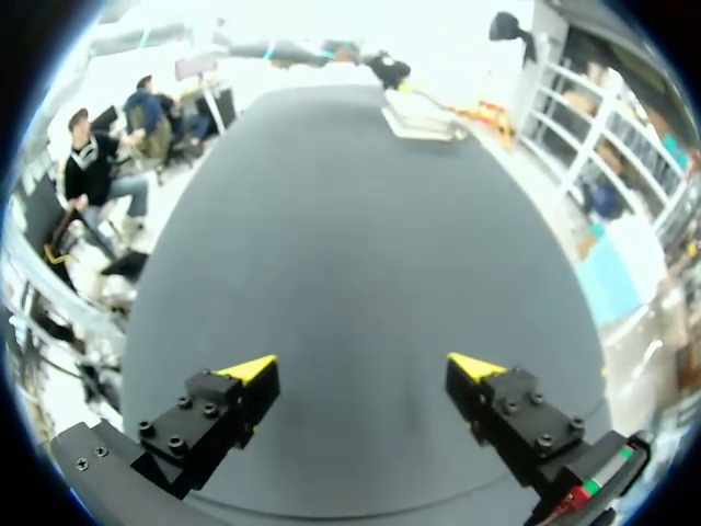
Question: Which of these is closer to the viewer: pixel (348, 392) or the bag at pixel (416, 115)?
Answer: pixel (348, 392)

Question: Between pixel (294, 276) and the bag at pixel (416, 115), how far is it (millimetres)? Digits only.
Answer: 434

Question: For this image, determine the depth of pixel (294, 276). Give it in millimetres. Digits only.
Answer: 247

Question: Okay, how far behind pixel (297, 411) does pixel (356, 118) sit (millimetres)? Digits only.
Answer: 317

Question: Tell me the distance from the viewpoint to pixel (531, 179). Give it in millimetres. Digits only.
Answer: 1888

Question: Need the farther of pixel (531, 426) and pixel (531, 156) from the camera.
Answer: pixel (531, 156)

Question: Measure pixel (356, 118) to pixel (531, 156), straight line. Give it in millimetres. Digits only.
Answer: 3206

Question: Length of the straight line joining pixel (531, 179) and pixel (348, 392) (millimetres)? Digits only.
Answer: 2758

